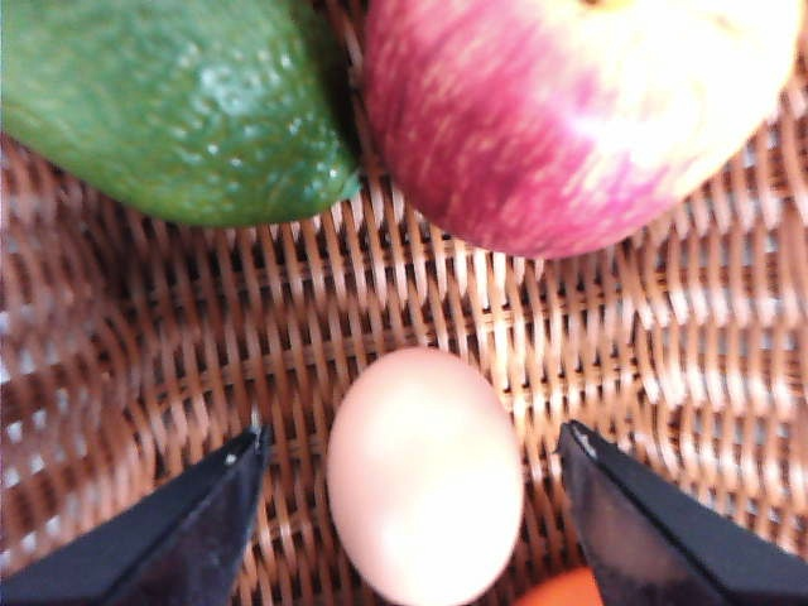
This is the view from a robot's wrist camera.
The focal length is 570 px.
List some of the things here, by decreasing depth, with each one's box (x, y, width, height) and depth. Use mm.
- brown wicker basket: [0, 39, 808, 566]; 139 mm
- brown egg: [327, 348, 196, 258]; 114 mm
- green avocado: [1, 0, 358, 226]; 93 mm
- red apple: [365, 0, 439, 258]; 80 mm

